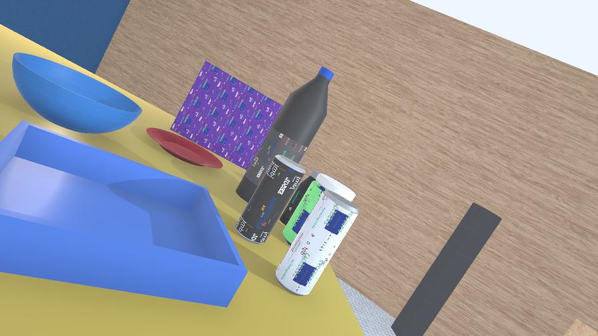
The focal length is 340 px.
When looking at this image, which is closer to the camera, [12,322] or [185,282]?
[12,322]

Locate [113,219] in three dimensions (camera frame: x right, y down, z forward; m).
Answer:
(-0.199, 0.055, 0.361)

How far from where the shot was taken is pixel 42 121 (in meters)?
0.508

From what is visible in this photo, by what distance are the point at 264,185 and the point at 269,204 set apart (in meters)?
0.028

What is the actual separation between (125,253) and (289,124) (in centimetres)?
44.0

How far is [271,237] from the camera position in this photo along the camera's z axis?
1.875 feet

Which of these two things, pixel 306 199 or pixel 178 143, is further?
pixel 178 143

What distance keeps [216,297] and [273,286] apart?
0.112 metres

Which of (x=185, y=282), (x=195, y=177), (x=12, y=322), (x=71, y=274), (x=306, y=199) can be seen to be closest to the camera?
(x=12, y=322)

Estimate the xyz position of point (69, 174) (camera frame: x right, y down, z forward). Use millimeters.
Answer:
(-271, 7, 399)

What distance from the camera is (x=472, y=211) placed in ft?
8.383

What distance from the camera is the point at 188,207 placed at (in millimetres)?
482

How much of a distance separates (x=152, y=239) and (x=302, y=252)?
0.174 metres

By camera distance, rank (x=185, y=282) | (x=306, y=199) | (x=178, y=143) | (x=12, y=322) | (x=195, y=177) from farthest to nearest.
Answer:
1. (x=178, y=143)
2. (x=195, y=177)
3. (x=306, y=199)
4. (x=185, y=282)
5. (x=12, y=322)

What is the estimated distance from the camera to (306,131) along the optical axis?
0.668 metres

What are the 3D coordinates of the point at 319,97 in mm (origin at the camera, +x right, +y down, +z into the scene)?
(40, -139, 666)

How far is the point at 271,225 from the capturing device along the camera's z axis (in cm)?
50.9

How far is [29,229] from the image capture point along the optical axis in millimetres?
231

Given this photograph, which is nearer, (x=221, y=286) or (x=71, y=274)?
(x=71, y=274)

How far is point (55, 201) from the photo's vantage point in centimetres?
33.6

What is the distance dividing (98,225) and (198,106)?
0.618 metres

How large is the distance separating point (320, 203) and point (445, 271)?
97.13 inches

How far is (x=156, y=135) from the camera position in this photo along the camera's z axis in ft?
2.416
